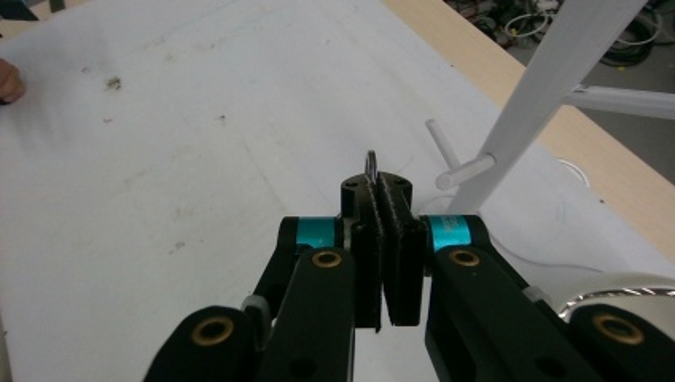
> Tell me how far into the scene the short peg at (465, 171) sits, measured from the camera. Report lengths in cm.
16.9
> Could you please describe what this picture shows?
A black two-jawed gripper with teal bands is over a marked white surface, beside a white post with pegs, with part of a hand at the left edge and cables on the floor beyond.
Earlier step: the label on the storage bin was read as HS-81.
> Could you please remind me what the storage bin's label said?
HS-81
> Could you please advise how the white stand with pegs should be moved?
Hold its post and keep it steady.
> Which is nearer in depth, the point at (394, 62) or the point at (161, 21)?
point at (394, 62)
> Given the point at (34, 234) and the slanting post at (550, 88), return the one closer to the camera.
slanting post at (550, 88)
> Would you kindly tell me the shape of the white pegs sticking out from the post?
Thin, straight and rod-like.
